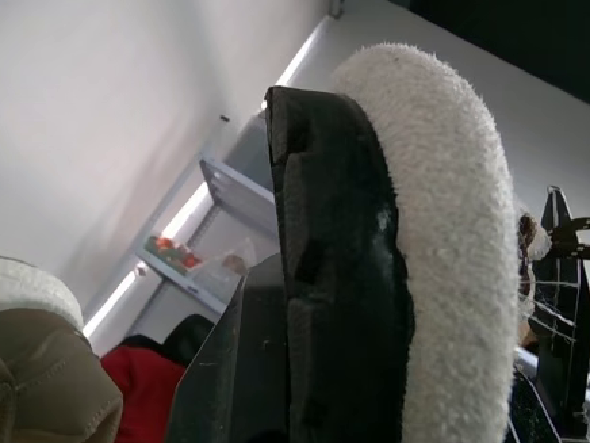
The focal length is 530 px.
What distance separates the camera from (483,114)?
63 mm

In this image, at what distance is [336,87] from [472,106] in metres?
0.021

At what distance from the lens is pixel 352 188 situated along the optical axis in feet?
0.204

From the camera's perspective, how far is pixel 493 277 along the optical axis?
0.190 feet

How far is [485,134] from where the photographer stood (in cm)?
6.1

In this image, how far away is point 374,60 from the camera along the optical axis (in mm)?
73

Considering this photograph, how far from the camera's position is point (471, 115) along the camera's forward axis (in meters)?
0.062

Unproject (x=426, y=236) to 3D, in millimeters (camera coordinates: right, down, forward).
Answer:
(15, 2, 59)

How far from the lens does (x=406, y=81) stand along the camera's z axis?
67 mm

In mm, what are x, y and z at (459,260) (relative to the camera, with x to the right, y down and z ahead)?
(18, 4, 58)

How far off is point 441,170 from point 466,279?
0.041 ft

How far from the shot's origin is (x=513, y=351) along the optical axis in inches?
2.33

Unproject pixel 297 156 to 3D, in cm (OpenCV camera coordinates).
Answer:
(0.0, -0.8, 6.7)

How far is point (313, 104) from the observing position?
0.070 meters
